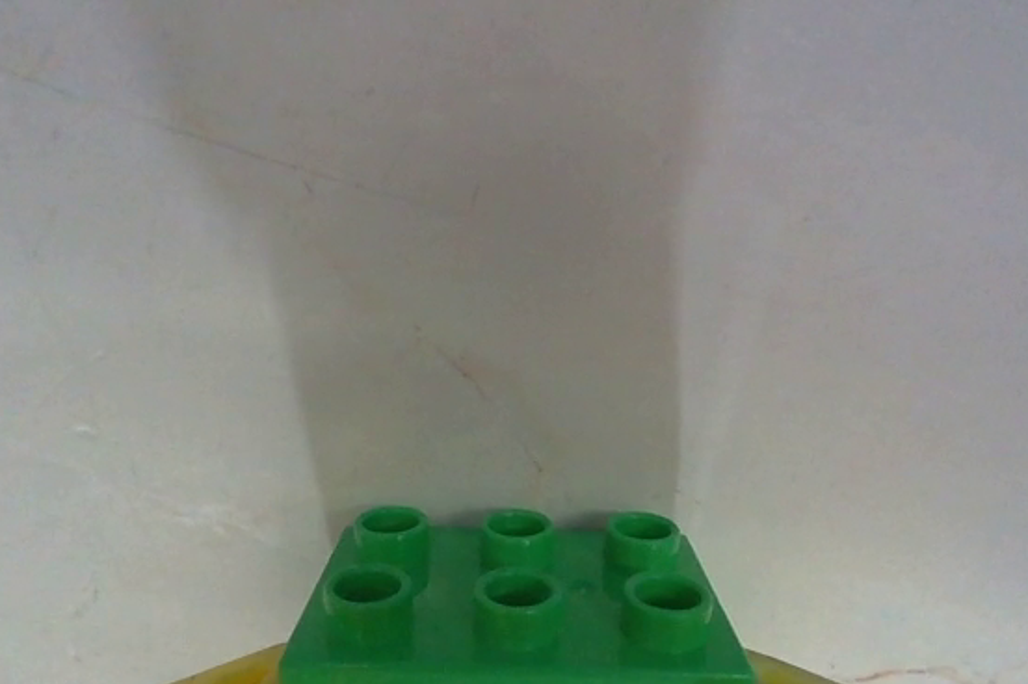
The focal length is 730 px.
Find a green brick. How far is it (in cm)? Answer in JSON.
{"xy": [512, 668], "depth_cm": 7.4}
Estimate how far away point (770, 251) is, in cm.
9.3
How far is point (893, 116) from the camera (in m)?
0.088
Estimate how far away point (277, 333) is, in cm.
9.5
